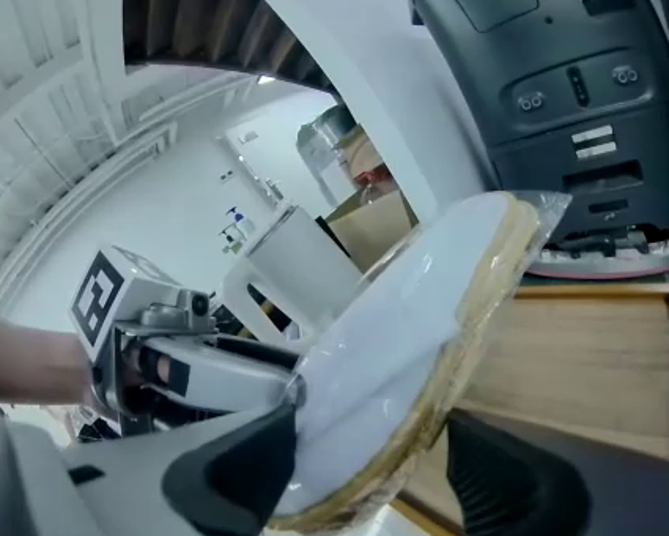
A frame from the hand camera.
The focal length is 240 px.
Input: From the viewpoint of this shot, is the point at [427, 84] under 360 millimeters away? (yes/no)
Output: No.
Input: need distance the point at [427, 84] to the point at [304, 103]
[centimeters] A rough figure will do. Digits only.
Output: 356
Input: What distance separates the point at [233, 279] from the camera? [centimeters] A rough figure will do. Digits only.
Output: 31
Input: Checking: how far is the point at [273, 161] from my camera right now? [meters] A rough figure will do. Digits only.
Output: 3.27
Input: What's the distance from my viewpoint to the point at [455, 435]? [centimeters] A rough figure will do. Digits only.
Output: 6
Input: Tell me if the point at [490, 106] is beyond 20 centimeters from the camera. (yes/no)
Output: Yes.
